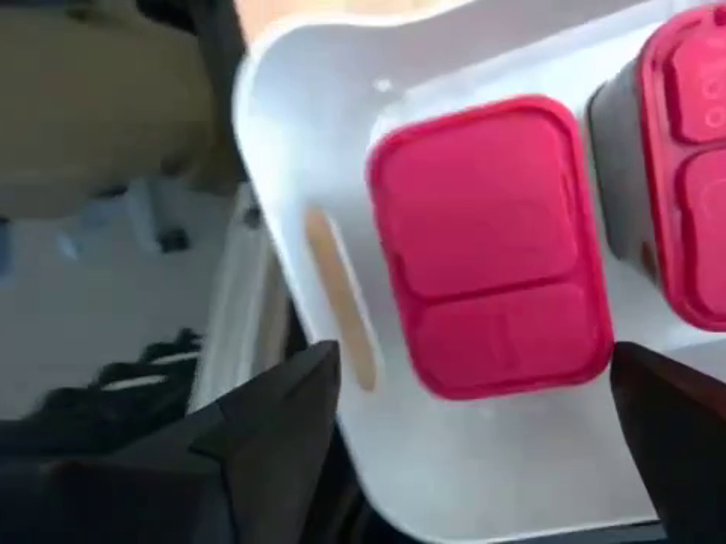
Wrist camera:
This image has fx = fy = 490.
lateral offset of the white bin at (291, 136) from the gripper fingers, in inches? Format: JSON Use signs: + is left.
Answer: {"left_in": 1.9}
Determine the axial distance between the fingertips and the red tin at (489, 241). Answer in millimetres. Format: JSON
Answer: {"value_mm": 8}
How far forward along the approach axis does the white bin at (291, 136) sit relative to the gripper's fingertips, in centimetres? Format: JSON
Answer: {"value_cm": 3.8}
